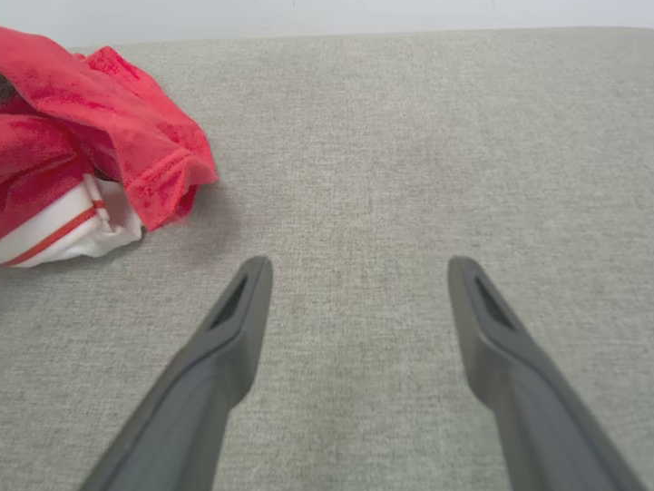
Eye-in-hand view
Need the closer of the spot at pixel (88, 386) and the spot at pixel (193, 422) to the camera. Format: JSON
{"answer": "spot at pixel (193, 422)"}
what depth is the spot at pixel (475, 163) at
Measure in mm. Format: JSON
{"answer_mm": 224}
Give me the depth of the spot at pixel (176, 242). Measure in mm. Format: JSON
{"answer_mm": 201}
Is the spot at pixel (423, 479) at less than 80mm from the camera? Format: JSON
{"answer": false}
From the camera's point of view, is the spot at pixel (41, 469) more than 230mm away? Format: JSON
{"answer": false}
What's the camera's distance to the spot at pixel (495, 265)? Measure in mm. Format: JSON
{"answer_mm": 181}
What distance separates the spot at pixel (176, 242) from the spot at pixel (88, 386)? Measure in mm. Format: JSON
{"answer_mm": 68}
